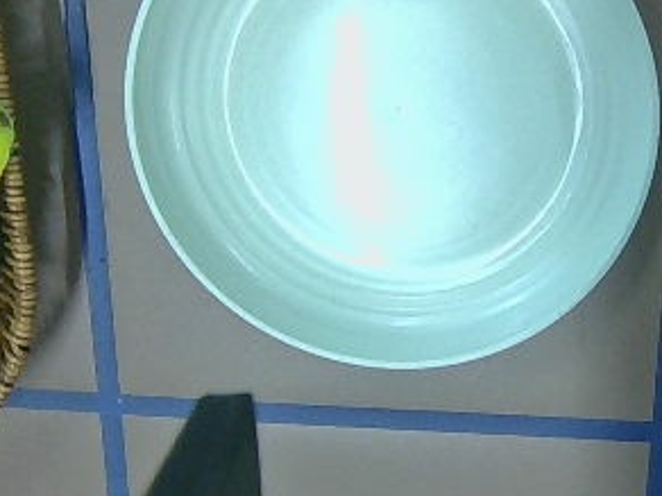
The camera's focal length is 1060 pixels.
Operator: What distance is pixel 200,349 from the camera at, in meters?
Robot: roughly 0.469 meters
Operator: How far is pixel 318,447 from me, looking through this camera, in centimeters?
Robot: roughly 47.5 centimeters
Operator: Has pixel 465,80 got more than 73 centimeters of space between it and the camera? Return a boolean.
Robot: false
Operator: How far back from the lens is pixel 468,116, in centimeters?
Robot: roughly 40.0 centimeters
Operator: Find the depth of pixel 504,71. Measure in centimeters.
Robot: roughly 39.0 centimeters
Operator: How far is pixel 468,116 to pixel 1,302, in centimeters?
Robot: roughly 19.9 centimeters
